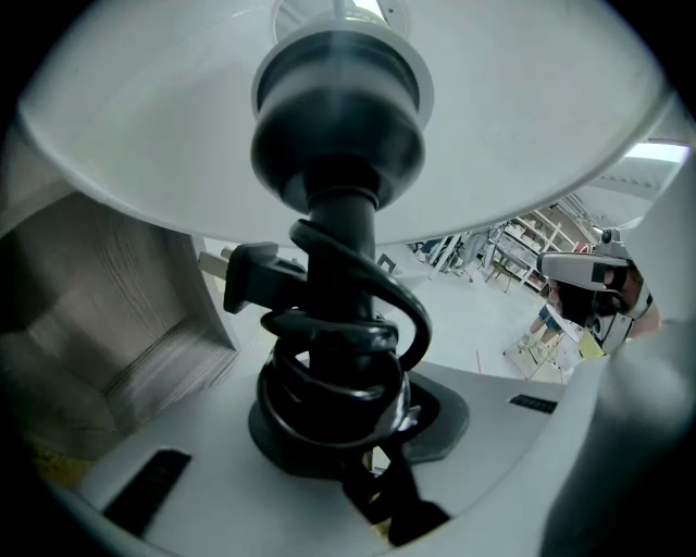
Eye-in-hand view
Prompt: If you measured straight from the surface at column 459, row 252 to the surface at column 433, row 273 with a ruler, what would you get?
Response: Looks like 71.2 centimeters.

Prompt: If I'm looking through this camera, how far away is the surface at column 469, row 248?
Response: I'd estimate 223.3 centimeters.

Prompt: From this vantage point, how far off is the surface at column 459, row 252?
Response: 236.0 centimeters or so.

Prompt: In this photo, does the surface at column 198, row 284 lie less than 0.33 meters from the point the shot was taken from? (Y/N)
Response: Y

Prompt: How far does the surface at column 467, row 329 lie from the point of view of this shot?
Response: The depth is 156.2 centimeters.

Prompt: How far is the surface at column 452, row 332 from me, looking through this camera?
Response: It's 148.4 centimeters away.

